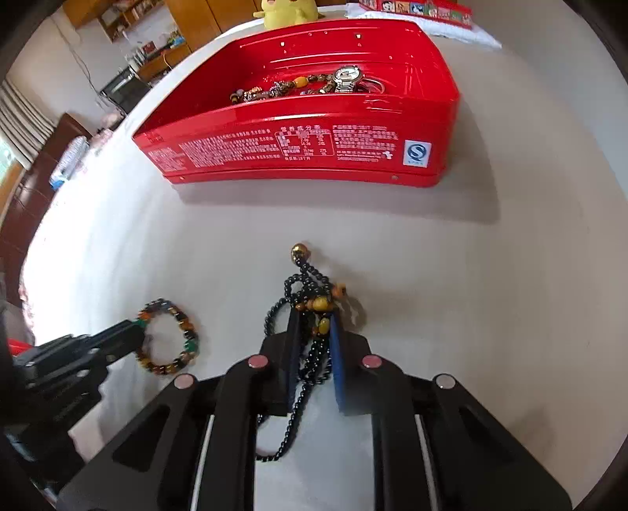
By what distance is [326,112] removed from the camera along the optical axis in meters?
0.11

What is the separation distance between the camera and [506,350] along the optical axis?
9.8 cm

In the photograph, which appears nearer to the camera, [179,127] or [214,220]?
[179,127]

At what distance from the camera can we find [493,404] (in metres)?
0.09

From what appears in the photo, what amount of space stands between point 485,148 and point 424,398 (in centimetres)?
19.7

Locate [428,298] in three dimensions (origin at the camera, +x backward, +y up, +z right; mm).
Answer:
(-121, -22, 63)

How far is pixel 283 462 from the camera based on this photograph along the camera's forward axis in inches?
3.90

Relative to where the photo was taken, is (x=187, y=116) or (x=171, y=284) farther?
(x=187, y=116)

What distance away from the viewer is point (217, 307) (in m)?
0.14

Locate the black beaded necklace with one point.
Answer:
(309, 337)

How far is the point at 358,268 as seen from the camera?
13.6cm

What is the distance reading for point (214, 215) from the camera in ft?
0.57

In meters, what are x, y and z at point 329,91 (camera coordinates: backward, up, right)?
(-0.195, 0.162, 0.014)

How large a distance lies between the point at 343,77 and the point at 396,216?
158 millimetres

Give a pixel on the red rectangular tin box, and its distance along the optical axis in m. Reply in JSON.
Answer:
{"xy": [305, 154], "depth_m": 0.143}

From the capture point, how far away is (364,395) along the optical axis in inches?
2.68

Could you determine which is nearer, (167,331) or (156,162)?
(167,331)

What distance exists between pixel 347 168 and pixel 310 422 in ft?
0.50

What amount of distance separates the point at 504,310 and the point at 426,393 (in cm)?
8.8
